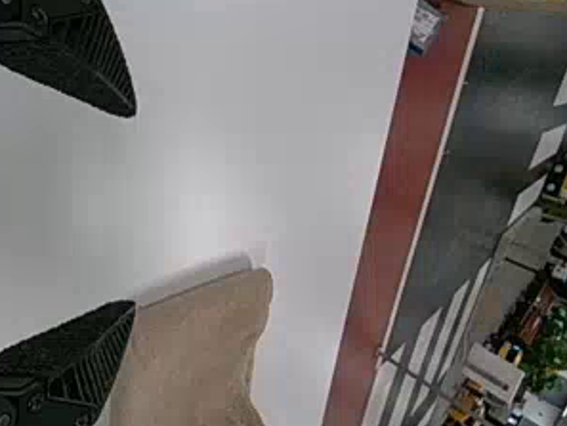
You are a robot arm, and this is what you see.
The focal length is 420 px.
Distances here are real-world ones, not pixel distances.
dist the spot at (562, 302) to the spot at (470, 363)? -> 5.13 m
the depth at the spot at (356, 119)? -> 0.52 m
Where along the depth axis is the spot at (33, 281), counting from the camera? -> 0.29 m
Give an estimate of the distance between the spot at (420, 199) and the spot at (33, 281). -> 3.08 m
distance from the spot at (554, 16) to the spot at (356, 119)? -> 4.65 m
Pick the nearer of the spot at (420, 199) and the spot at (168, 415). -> the spot at (168, 415)
